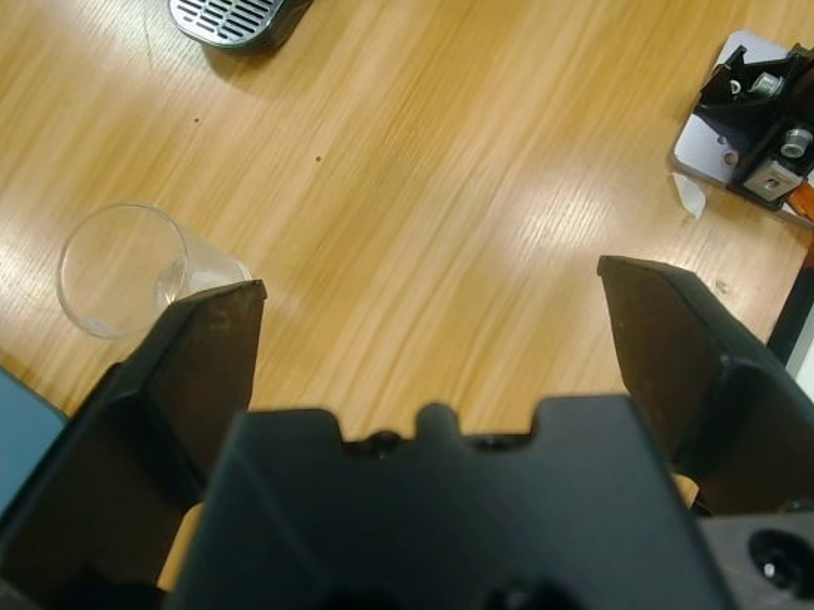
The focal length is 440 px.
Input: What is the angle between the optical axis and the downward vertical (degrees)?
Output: Around 10°
